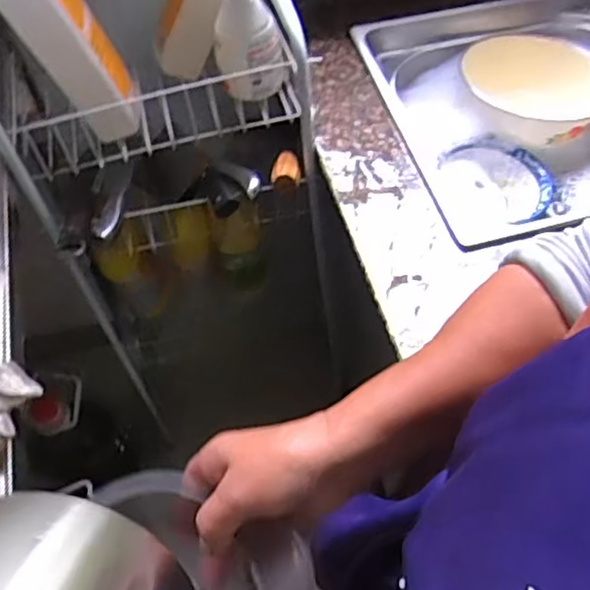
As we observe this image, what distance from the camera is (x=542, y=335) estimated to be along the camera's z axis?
370 millimetres

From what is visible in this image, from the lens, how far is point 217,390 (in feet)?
3.91

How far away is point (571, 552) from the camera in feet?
0.65

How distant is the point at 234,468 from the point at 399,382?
4.11 inches

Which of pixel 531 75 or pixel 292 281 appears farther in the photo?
pixel 292 281

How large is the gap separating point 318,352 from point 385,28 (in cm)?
51.8

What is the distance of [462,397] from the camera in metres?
0.36

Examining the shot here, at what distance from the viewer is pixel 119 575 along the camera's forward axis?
295 mm

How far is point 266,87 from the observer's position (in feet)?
2.59

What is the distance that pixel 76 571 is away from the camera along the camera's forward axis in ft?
0.95

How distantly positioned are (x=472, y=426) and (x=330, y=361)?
0.82 metres

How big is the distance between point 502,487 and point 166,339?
0.94 metres

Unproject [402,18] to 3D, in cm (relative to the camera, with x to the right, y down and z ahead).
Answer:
(14.9, -38.1, 89.7)

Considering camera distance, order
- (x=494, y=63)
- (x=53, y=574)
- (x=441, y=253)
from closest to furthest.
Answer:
(x=53, y=574), (x=441, y=253), (x=494, y=63)

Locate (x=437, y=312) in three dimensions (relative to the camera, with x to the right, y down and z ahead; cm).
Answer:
(13.9, 1.7, 63.5)

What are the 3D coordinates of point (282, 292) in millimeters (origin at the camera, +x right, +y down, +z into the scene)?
(-20, -3, 1092)

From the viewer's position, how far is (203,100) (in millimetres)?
770

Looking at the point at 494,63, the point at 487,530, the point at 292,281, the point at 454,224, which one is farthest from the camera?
the point at 292,281

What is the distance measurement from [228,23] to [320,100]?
0.16m

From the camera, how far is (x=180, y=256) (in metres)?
1.10

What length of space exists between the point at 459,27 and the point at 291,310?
503 millimetres

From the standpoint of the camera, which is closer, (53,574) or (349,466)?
(53,574)

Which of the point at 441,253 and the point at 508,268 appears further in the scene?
the point at 441,253
